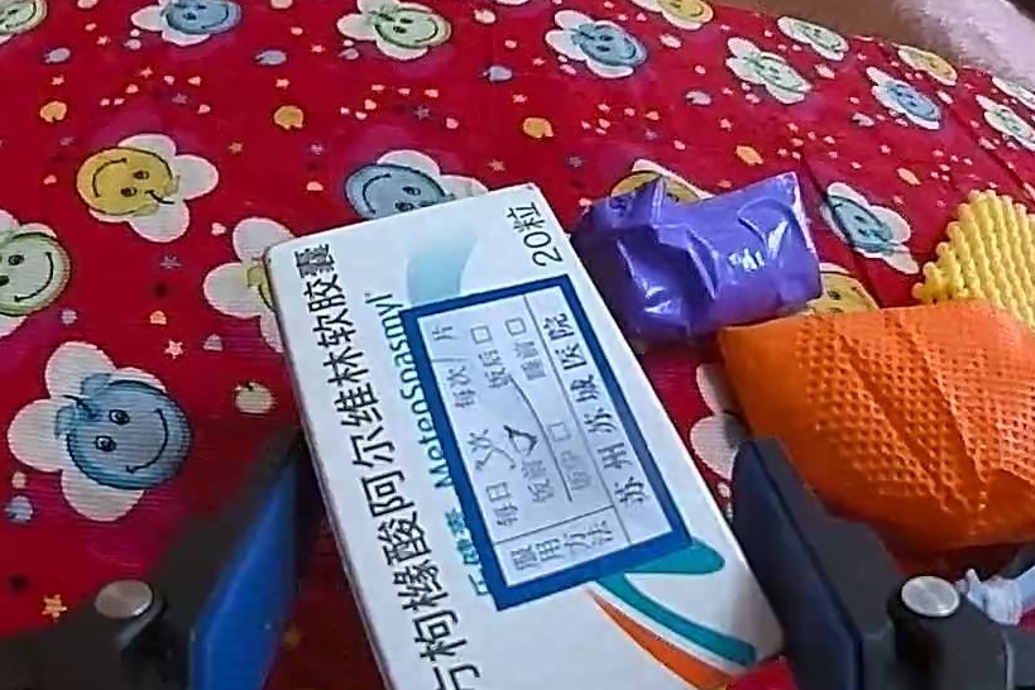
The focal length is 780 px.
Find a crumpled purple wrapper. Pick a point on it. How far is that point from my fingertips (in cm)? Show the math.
Where the fingertips would meet: pixel (533, 447), depth ≈ 13.1 cm
Crumpled purple wrapper: pixel (703, 263), depth ≈ 17.3 cm
Ahead = object depth - fingertip depth = 17.3 - 13.1 = 4.2 cm
Right of the fingertips ≈ 3.8 cm
Down from the fingertips ≈ -3.1 cm
Total distance = √(ahead² + right² + down²) = √(4.2² + 3.8² + (-3.1)²) = 6.5 cm
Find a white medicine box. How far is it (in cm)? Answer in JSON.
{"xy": [507, 484], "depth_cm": 10.0}
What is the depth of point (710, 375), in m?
0.183
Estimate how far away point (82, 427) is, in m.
0.135
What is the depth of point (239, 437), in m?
0.145
